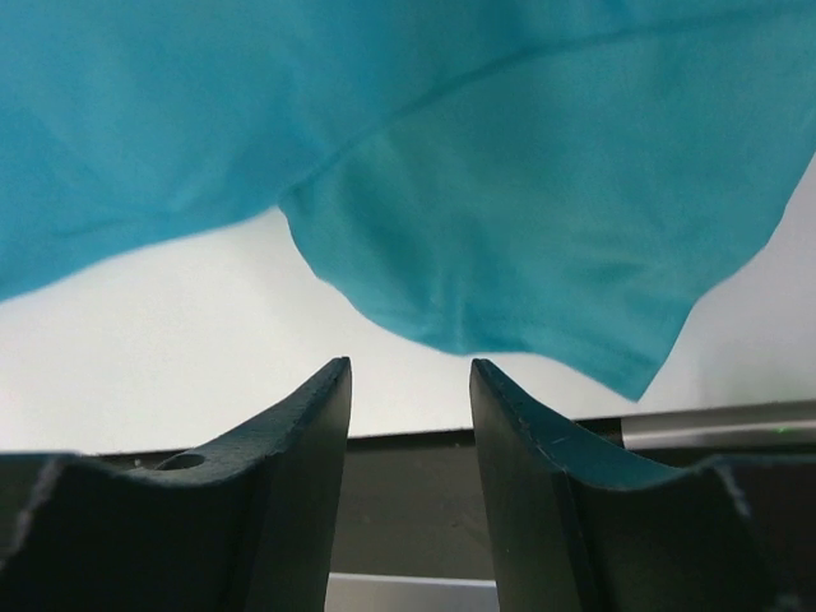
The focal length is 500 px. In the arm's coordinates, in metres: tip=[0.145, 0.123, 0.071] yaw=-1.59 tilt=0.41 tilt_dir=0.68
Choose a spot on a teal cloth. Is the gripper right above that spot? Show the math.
Teal cloth: pixel (511, 175)
Where the gripper would land: (444, 289)
Error right in the picture ≈ 0.020 m
Error up in the picture ≈ 0.044 m
Picture right, in the arm's axes = (cos(yaw), sin(yaw)) = (cos(-1.59), sin(-1.59)) = (-0.019, -1.000)
Picture up, in the arm's axes = (-sin(yaw), cos(yaw)) = (1.000, -0.019)
Move = error right * picture right + error up * picture up = 0.020 * (-0.019, -1.000) + 0.044 * (1.000, -0.019) = (0.044, -0.021) m
Target = tip + move = (0.145, 0.123) + (0.044, -0.021) = (0.189, 0.102) m
Distance to move = sqrt(0.044^2 + (-0.021)^2) = 0.049 m
Lined up (within 0.02 m)? 0.049 >= 0.02, so no
